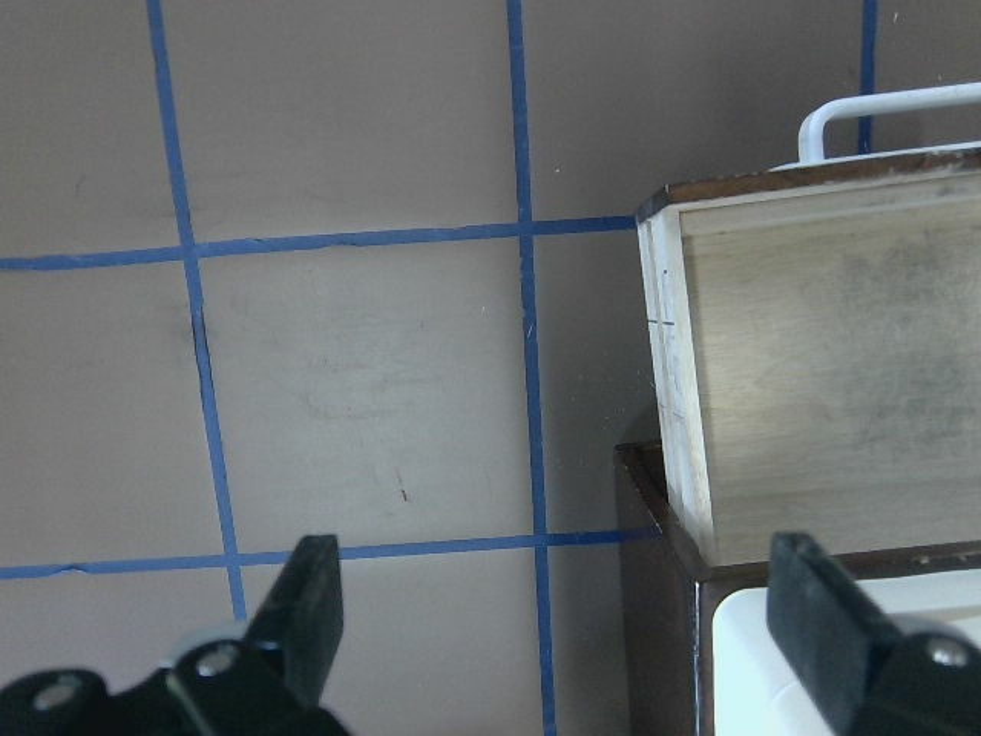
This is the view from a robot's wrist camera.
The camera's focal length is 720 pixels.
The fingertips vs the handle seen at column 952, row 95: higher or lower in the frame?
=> The fingertips are lower in the frame.
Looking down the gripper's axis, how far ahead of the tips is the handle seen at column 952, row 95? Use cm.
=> About 24.1 cm, forward only.
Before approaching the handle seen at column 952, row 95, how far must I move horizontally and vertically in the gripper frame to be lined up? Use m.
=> Aligning the claw with the handle seen at column 952, row 95 in gripper coordinates takes 0.212 m right and 0.131 m up.
